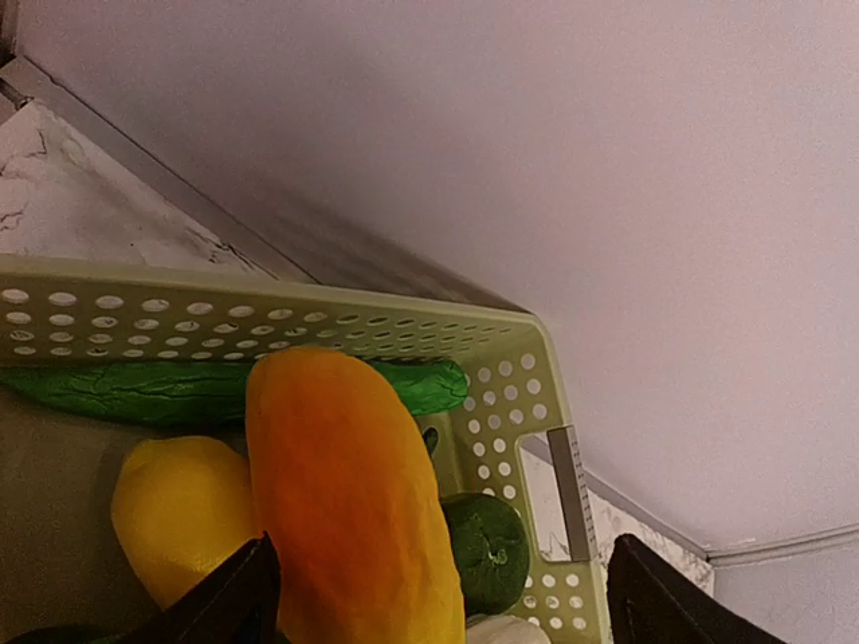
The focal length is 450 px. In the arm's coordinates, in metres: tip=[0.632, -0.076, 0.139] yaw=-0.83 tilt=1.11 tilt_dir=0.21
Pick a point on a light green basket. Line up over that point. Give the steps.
Light green basket: pixel (67, 311)
Where the gripper would land: (408, 564)
Error right in the picture ≈ -0.090 m
Error up in the picture ≈ 0.059 m
Picture right, in the arm's axes = (cos(yaw), sin(yaw)) = (cos(-0.83), sin(-0.83)) = (0.675, -0.738)
Picture up, in the arm's axes = (-sin(yaw), cos(yaw)) = (0.738, 0.675)
Move = error right · picture right + error up · picture up = -0.090 · (0.675, -0.738) + 0.059 · (0.738, 0.675) = (-0.017, 0.106) m
Goal = tip + move = (0.632, -0.076) + (-0.017, 0.106) = (0.615, 0.030) m
Distance to move = √((-0.017)² + 0.106²) = 0.107 m
Lined up to begin with (within 0.02 m)? 0.107 ≥ 0.02, so no
